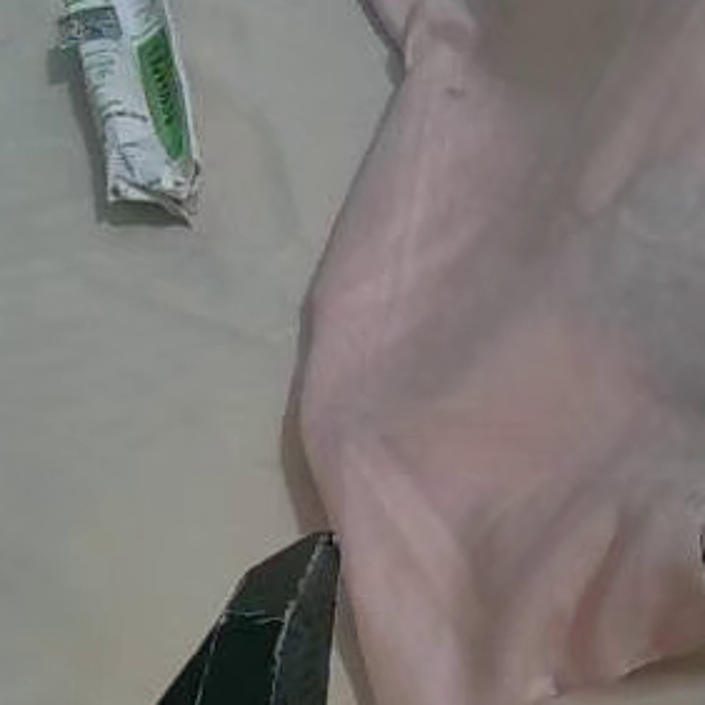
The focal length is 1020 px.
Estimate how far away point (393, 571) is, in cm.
27.5
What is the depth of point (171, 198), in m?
0.361
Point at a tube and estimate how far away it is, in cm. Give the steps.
Location: (138, 86)
Edges: (91, 109), (188, 84)
Size in pixels = √((188 - 91)² + (109 - 84)²) = 100 px
Real size ≈ 3.8 cm
Distance from the camera = focal length × real size / size in pixels = 1020 × 3.8 / 100 = 38.8 cm
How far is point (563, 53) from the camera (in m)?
0.341
